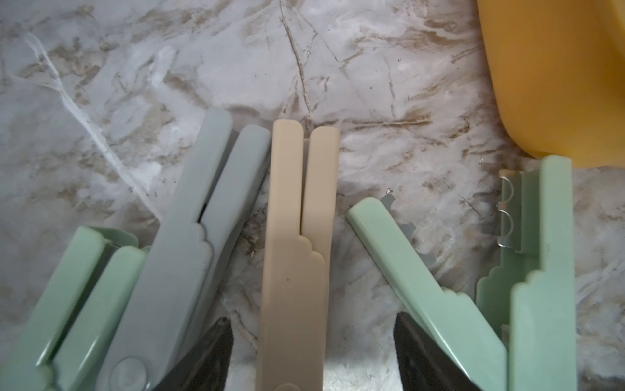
**So how far away from us is the beige pruning pliers at 298,237 in this picture (centimetres)? Roughly is fine. Write numbers in words.**
eleven centimetres

**So how far away from us is the spot at pixel 414,176 in this picture (centimetres)? Roughly is fine. Write numbers in words.**
fourteen centimetres

**So how far away from us is the spot at pixel 258,258 in this picture (centimetres)? Roughly is fine. Write numbers in words.**
thirteen centimetres

**So how far away from us is the spot at pixel 271,228 in this picture (centimetres)? Roughly is fine. Write numbers in words.**
eleven centimetres

